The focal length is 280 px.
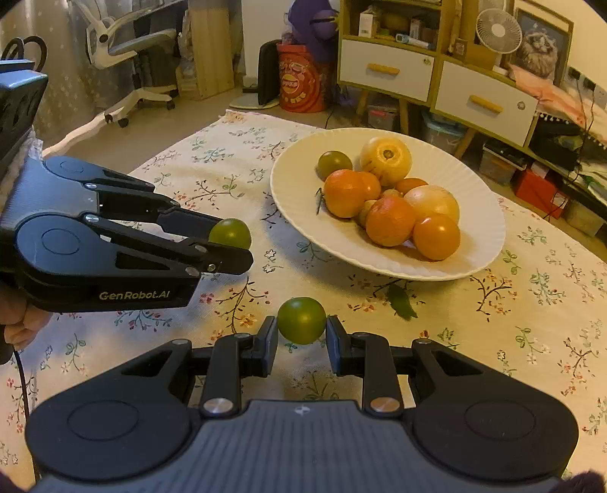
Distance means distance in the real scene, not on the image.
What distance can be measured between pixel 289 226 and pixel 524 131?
0.965 m

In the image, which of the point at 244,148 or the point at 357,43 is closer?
the point at 244,148

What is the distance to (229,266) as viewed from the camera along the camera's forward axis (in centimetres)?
16.7

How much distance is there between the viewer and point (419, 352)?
80 mm

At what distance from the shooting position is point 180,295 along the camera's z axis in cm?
11.7

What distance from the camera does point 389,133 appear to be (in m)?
0.288

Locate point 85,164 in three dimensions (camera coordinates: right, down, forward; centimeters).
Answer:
(-14.6, -6.4, 14.2)

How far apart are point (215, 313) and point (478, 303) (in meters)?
0.197

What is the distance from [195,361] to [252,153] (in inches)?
11.03

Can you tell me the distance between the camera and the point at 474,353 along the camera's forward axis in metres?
0.160

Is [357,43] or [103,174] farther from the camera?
[357,43]

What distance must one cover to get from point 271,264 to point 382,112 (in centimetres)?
104.7

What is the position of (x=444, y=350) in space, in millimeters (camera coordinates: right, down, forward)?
(46, 30, 79)

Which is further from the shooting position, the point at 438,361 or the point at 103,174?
the point at 103,174

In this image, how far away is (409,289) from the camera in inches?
7.95

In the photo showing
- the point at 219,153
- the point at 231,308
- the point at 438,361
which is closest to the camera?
the point at 438,361

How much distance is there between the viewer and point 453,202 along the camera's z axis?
0.636ft

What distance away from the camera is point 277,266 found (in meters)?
0.218

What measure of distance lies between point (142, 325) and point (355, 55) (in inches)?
43.11

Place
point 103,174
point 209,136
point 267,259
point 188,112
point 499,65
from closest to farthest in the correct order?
point 103,174 < point 267,259 < point 209,136 < point 499,65 < point 188,112

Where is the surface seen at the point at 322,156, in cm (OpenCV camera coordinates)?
(2.0, -9.2, 24.4)

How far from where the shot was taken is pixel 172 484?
32 millimetres

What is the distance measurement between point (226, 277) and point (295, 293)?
5.4 cm
